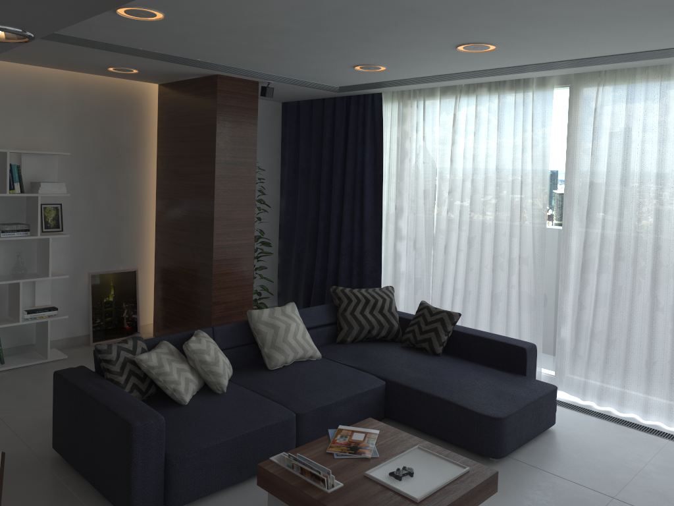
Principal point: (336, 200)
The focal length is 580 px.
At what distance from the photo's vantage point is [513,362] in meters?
4.29

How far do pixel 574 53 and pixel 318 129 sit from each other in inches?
128

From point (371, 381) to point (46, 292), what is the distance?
3151mm

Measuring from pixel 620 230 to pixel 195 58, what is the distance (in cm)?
343

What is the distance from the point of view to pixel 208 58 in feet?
14.4

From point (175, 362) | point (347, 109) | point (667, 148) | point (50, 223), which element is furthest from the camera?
point (347, 109)

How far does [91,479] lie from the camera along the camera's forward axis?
3050mm

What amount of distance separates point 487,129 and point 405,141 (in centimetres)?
93

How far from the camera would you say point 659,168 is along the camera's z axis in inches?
161

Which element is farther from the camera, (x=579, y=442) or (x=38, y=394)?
(x=38, y=394)

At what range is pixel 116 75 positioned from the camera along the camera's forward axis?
5359mm

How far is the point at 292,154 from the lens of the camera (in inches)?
269

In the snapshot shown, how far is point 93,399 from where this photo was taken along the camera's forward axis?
3.03 metres

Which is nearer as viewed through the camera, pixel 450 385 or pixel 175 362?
pixel 175 362

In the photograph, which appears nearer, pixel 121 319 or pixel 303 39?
pixel 303 39

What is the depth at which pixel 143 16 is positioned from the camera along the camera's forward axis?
128 inches

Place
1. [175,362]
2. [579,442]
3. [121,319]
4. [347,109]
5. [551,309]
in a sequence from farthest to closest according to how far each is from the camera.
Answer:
[347,109] → [121,319] → [551,309] → [579,442] → [175,362]

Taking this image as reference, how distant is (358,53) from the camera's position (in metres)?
4.05

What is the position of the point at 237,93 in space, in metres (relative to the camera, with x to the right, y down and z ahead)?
(-0.90, -0.97, 5.26)

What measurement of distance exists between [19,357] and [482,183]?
4.34m

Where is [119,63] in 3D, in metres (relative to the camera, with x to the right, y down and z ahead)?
(-1.78, -1.12, 4.75)

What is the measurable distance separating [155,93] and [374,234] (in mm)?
2660

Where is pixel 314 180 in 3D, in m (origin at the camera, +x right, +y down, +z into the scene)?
(-0.25, -0.23, 6.58)
